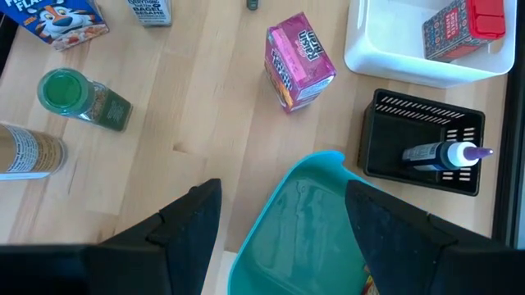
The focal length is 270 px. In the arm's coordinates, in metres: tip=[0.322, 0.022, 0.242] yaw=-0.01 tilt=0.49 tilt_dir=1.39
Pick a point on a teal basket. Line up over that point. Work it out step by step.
Teal basket: pixel (305, 229)
Going straight down, the gripper lands at: (251, 183)
Offset right in the picture ≈ 0.073 m
Offset up in the picture ≈ -0.061 m
Picture right, in the arm's axes = (cos(yaw), sin(yaw)) = (cos(-0.01), sin(-0.01)) = (1.000, -0.010)
Picture up, in the arm's axes = (-sin(yaw), cos(yaw)) = (0.010, 1.000)
Move = offset right × picture right + offset up × picture up = 0.073 × (1.000, -0.010) + (-0.061) × (0.010, 1.000) = (0.072, -0.062) m
Goal = tip + move = (0.322, 0.022) + (0.072, -0.062) = (0.394, -0.040) m
Distance to move = √(0.072² + (-0.062)²) = 0.095 m
Lined up to begin with (within 0.02 m)? 0.095 ≥ 0.02, so no
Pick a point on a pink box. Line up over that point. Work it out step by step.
Pink box: pixel (299, 70)
Going straight down, the gripper lands at: (251, 183)
Offset right in the picture ≈ 0.038 m
Offset up in the picture ≈ 0.109 m
Picture right, in the arm's axes = (cos(yaw), sin(yaw)) = (cos(-0.01), sin(-0.01)) = (1.000, -0.010)
Picture up, in the arm's axes = (-sin(yaw), cos(yaw)) = (0.010, 1.000)
Move = offset right × picture right + offset up × picture up = 0.038 × (1.000, -0.010) + 0.109 × (0.010, 1.000) = (0.039, 0.109) m
Goal = tip + move = (0.322, 0.022) + (0.039, 0.109) = (0.361, 0.131) m
Distance to move = √(0.039² + 0.109²) = 0.116 m
Lined up to begin with (within 0.02 m)? 0.116 ≥ 0.02, so no
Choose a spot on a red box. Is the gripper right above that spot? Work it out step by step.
Red box: pixel (459, 26)
Going straight down, the gripper lands at: (251, 183)
Offset right in the picture ≈ 0.267 m
Offset up in the picture ≈ 0.204 m
Picture right, in the arm's axes = (cos(yaw), sin(yaw)) = (cos(-0.01), sin(-0.01)) = (1.000, -0.010)
Picture up, in the arm's axes = (-sin(yaw), cos(yaw)) = (0.010, 1.000)
Move = offset right × picture right + offset up × picture up = 0.267 × (1.000, -0.010) + 0.204 × (0.010, 1.000) = (0.269, 0.201) m
Goal = tip + move = (0.322, 0.022) + (0.269, 0.201) = (0.591, 0.223) m
Distance to move = √(0.269² + 0.201²) = 0.336 m
Lined up (within 0.02 m)? 0.336 ≥ 0.02, so no
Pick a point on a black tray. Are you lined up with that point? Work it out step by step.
Black tray: pixel (422, 123)
Going straight down, the gripper lands at: (251, 183)
Offset right in the picture ≈ 0.252 m
Offset up in the picture ≈ 0.088 m
Picture right, in the arm's axes = (cos(yaw), sin(yaw)) = (cos(-0.01), sin(-0.01)) = (1.000, -0.010)
Picture up, in the arm's axes = (-sin(yaw), cos(yaw)) = (0.010, 1.000)
Move = offset right × picture right + offset up × picture up = 0.252 × (1.000, -0.010) + 0.088 × (0.010, 1.000) = (0.253, 0.085) m
Goal = tip + move = (0.322, 0.022) + (0.253, 0.085) = (0.575, 0.107) m
Distance to move = √(0.253² + 0.085²) = 0.267 m
Lined up (within 0.02 m)? 0.267 ≥ 0.02, so no
